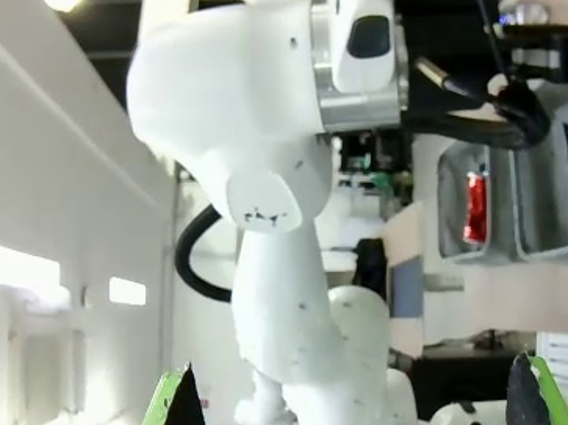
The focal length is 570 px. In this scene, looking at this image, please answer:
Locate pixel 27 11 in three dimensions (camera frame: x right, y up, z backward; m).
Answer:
(-1.371, 1.073, -2.744)

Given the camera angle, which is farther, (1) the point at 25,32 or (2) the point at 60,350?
(2) the point at 60,350

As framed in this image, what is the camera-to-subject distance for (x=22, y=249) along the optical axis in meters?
2.826

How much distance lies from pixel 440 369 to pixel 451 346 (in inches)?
10.63

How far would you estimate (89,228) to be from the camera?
387.3 cm

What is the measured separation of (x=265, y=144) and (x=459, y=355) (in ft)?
6.279

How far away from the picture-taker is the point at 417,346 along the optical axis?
2096 mm

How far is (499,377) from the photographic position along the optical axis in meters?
1.999

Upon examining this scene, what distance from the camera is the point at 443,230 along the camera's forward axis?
3.647ft

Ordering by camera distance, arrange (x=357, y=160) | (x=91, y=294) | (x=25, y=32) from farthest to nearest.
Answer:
(x=357, y=160), (x=91, y=294), (x=25, y=32)

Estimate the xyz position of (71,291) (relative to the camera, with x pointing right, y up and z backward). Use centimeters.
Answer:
(-135.7, -49.5, -348.7)

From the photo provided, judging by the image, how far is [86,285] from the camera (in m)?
3.799

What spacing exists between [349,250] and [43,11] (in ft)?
15.165

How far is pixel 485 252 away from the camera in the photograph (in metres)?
0.848

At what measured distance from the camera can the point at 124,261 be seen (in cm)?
469.5

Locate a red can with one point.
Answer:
(478,205)

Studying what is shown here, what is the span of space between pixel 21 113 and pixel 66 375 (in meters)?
1.600

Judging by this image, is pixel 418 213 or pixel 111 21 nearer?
pixel 418 213
